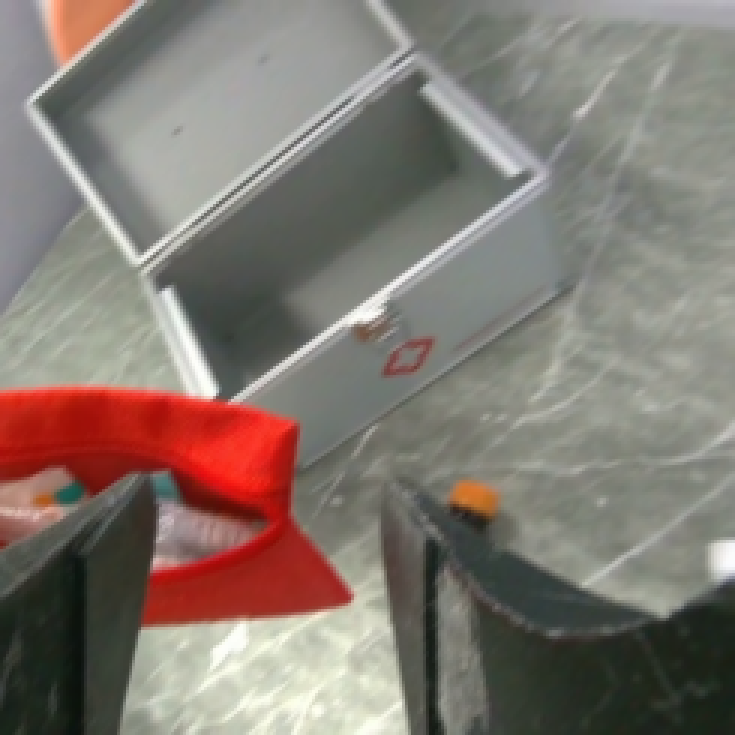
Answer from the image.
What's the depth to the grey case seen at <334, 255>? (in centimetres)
57.3 centimeters.

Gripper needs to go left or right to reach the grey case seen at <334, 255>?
Right.

